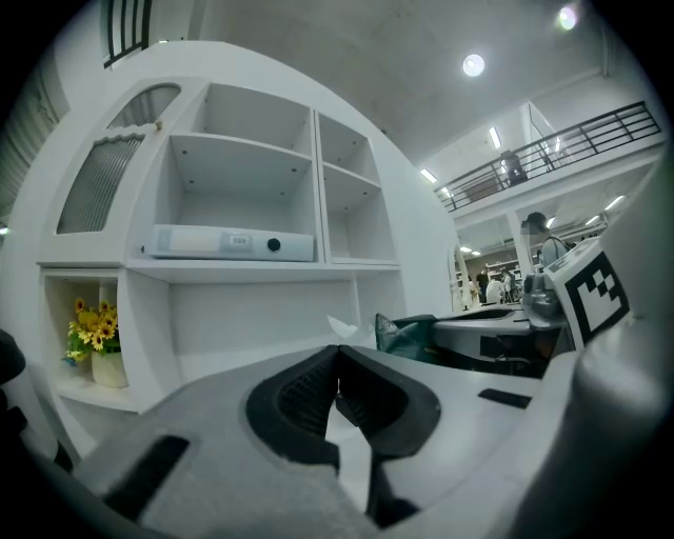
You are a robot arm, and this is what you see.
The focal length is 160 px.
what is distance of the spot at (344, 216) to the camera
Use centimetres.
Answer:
About 75.2 cm.
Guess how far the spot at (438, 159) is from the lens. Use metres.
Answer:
About 3.164 m.
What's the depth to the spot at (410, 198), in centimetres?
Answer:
About 121.6 cm.
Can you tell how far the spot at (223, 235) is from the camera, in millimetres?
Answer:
About 250 mm.
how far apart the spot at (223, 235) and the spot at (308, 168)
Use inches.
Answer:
About 12.5 in.
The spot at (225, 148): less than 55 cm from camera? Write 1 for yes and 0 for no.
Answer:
1
